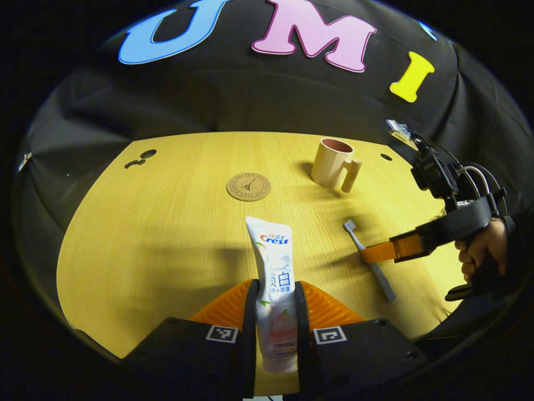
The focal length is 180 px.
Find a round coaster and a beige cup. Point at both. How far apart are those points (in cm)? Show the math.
Round coaster: pixel (248, 187), depth ≈ 35.7 cm
Beige cup: pixel (332, 163), depth ≈ 35.0 cm
Offset in the image plane ≈ 18.2 cm
Depth offset = 35.7 - 35.0 = 0.7 cm
Straight-line distance = sqrt(offset in the image plane^2 + depth offset^2) = sqrt(18.2^2 + 0.7^2) = 18.2 cm
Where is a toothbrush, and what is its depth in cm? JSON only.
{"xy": [381, 279], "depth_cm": 23.6}
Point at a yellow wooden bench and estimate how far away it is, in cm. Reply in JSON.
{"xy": [145, 234], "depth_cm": 24.0}
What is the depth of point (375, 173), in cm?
48.6
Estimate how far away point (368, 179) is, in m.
0.455
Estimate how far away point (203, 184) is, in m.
0.347
